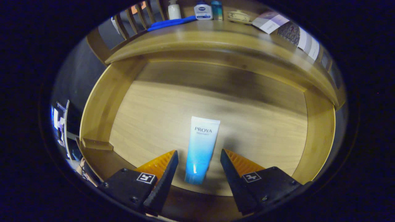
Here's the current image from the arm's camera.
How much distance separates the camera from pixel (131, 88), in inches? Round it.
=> Pixel (131, 88) sits about 9 inches away.
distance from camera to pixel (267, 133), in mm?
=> 160 millimetres or so.
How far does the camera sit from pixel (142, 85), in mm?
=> I'd say 232 millimetres.
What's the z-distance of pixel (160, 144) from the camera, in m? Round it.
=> Approximately 0.18 metres.
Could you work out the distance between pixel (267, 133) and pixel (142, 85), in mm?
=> Around 327 millimetres.
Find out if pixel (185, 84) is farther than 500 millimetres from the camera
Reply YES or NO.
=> NO
